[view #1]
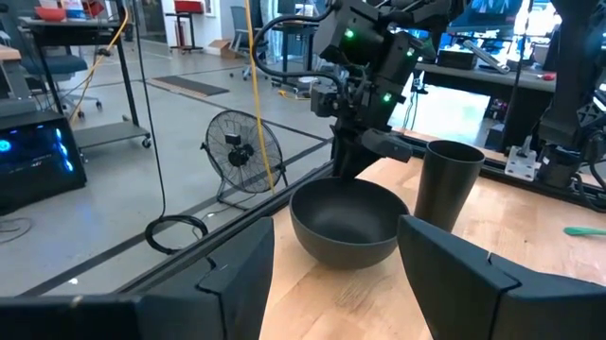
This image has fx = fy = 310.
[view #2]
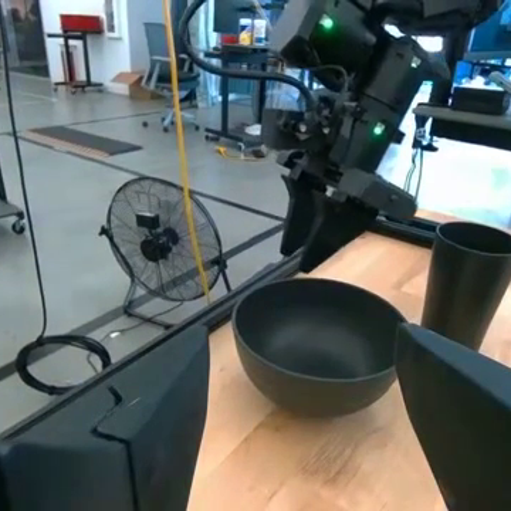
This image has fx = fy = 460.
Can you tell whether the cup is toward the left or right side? Right.
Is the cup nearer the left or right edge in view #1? Right.
